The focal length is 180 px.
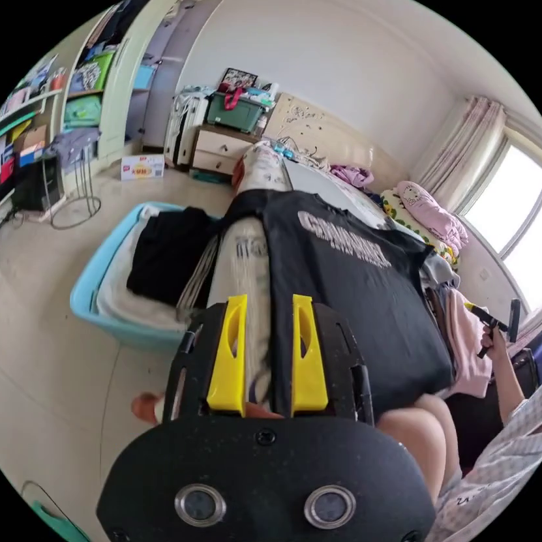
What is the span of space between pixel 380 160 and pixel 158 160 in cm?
250.4

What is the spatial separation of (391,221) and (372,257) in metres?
0.417

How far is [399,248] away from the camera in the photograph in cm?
68.5

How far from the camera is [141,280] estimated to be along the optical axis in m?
0.427

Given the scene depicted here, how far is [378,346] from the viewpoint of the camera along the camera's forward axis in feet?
0.882

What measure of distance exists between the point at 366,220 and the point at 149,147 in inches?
100.47

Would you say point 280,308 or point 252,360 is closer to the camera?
point 252,360

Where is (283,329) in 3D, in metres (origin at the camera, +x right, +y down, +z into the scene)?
(0.016, 0.074, 0.227)

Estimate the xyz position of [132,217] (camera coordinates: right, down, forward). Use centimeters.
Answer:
(-54.9, -22.9, 59.8)

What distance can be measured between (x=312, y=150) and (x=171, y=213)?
1.748m

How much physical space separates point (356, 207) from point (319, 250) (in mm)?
863

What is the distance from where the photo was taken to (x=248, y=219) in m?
0.438

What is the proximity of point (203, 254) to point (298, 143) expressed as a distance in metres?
1.890

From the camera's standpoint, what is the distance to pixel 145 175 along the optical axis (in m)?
1.289

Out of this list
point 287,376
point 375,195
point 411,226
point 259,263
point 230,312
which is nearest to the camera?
point 230,312

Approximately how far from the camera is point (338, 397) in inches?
2.19

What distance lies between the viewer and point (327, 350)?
76 mm

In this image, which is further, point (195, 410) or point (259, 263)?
point (259, 263)

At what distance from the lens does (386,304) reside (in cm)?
36.9

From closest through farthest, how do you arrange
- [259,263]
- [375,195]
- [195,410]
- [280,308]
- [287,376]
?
[195,410], [287,376], [280,308], [259,263], [375,195]

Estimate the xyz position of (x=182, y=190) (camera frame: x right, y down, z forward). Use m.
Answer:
(-0.740, -0.698, 1.375)

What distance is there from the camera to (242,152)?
146.2 cm
